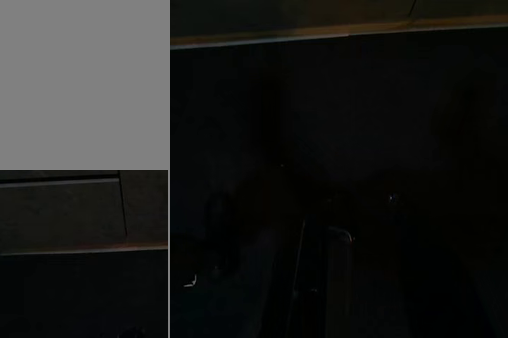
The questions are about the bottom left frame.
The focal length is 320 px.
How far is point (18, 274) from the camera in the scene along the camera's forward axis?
0.783 meters

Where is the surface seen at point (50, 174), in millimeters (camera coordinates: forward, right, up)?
(430, -41, 103)

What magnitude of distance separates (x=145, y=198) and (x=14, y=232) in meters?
0.263

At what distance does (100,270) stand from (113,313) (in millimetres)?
106

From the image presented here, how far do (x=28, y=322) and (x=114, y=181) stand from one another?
0.431 m

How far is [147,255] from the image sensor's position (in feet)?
2.406

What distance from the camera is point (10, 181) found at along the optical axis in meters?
0.451

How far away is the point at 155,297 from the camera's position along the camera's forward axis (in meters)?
0.697

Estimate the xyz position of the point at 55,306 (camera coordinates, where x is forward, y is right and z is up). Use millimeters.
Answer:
(738, -63, -122)

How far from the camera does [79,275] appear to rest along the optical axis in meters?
0.750

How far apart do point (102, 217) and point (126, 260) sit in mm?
222

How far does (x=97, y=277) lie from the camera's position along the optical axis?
740mm

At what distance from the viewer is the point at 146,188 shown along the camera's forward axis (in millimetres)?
447

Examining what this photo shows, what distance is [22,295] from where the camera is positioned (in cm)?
76.3

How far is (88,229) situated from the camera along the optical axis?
1.950ft

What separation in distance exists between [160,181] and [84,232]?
0.215 meters

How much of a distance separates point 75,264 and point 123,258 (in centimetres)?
11.6

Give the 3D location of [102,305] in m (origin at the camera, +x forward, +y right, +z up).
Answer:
(0.717, 0.042, -0.118)
